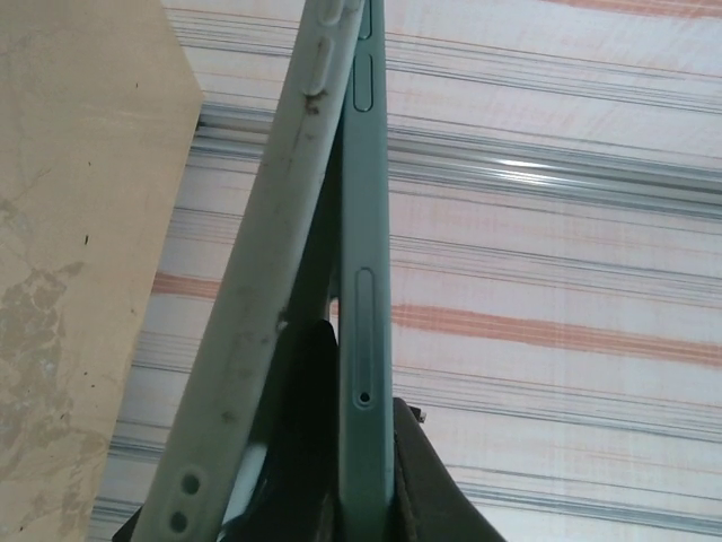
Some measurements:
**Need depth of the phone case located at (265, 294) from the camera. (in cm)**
6.2 centimeters, roughly.

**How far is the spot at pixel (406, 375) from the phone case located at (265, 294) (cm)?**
I'd say 57.8 centimeters.

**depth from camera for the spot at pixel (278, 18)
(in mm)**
About 499 millimeters.

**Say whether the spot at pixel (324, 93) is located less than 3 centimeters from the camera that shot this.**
No.

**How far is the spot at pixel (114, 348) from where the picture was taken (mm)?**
I'd say 495 millimeters.

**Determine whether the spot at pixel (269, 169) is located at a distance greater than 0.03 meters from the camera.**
Yes.

